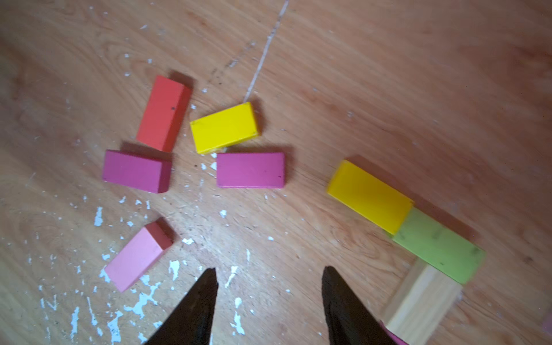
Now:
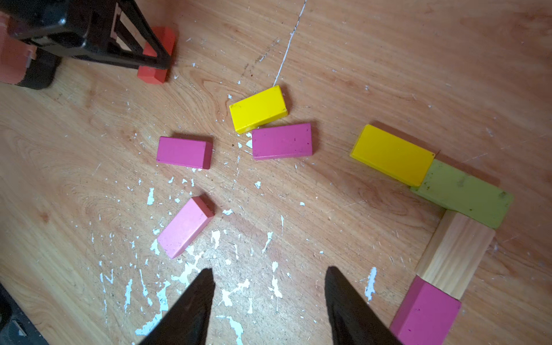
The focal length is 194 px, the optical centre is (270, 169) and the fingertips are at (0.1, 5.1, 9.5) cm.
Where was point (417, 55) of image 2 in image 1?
[408, 83]
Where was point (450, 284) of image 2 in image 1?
[412, 335]
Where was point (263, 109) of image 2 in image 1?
[231, 130]
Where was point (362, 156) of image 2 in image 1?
[339, 198]
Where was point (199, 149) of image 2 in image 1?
[154, 171]
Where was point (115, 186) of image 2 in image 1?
[55, 201]
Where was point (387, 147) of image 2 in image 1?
[366, 190]
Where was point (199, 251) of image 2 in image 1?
[155, 281]
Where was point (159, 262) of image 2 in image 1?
[109, 290]
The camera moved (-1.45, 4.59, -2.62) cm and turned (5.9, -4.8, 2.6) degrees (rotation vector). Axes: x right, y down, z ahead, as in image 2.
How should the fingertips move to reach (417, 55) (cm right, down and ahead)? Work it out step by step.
Match in image 1: (408, 83)
Lens distortion: small, but non-square pixels can throw off triangulation
Depth ≈ 19.0 cm
Right of the camera ≈ 14.5 cm
Down from the camera ≈ -10.4 cm
From the fingertips = (right, down, depth) − fingertips = (14.5, -10.4, 19.0) − (0.1, 5.1, 9.5) = (14.4, -15.5, 9.5) cm
Between the fingers? no
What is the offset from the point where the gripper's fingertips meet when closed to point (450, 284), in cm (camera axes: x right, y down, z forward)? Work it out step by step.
Match in image 1: (412, 335)
Lens distortion: small
Without the rotation = (412, 335) rotated by (-5.9, 4.8, -2.6) degrees = (466, 380)
Shift in y = 380 − 284 = 96 px
Pixels from centre = 380 − 169 = 211 px
Depth = (focal length × move down − pixels from centre × move ahead) ÷ shift = (194 × 4.59 − 211 × (-2.62)) ÷ 96 = (890.46 − (-552.82)) ÷ 96 = 1443.28 ÷ 96 = 15.0 cm
Right of the camera ≈ 14.0 cm
Down from the camera ≈ 8.3 cm
From the fingertips = (right, down, depth) − fingertips = (14.0, 8.3, 15.0) − (0.1, 5.1, 9.5) = (13.9, 3.2, 5.5) cm
Between the fingers? no
